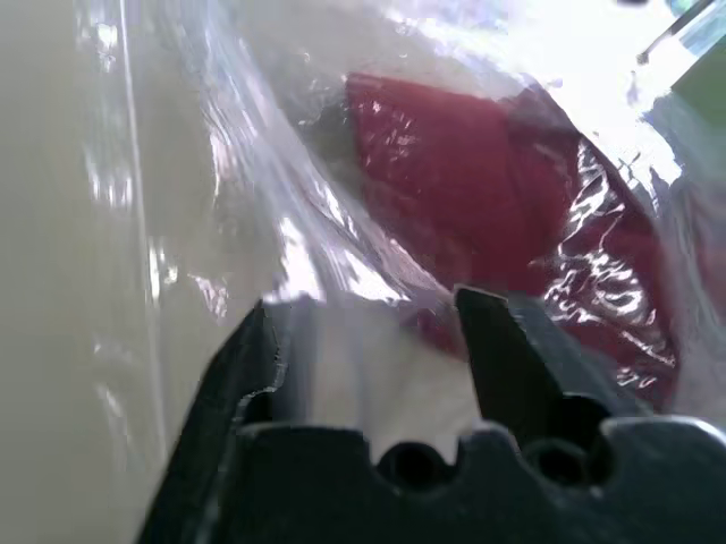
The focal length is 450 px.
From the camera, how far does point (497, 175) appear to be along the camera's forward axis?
19.0 centimetres

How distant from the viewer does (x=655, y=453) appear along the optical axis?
0.179 feet

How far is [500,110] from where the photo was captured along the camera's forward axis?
0.208 meters

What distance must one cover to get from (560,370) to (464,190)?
5.04 inches

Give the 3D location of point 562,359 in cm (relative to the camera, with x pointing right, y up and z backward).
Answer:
(3.2, -1.4, -7.1)

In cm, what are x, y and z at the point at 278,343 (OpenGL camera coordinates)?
(-1.4, -1.3, -8.0)

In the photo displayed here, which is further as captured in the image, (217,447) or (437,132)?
(437,132)

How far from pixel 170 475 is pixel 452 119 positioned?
7.17 inches

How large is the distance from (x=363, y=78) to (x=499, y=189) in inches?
3.04

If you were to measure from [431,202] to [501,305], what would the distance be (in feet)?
0.328

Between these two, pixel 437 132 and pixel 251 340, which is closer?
pixel 251 340

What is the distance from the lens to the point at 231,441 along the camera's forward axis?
2.50 inches

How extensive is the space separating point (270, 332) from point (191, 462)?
0.026 meters

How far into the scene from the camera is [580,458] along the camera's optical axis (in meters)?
0.059

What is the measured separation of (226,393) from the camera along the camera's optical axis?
0.222ft

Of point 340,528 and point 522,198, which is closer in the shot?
point 340,528

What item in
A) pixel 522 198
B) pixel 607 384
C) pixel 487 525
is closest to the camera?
pixel 487 525

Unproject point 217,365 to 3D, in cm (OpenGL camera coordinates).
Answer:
(-2.3, -1.5, -7.2)

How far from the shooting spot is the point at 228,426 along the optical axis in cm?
6.6

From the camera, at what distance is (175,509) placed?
0.056m

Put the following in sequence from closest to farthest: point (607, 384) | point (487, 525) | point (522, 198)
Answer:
point (487, 525) → point (607, 384) → point (522, 198)

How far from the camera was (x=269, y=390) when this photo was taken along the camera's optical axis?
0.070m

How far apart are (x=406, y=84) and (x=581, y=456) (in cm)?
18.3
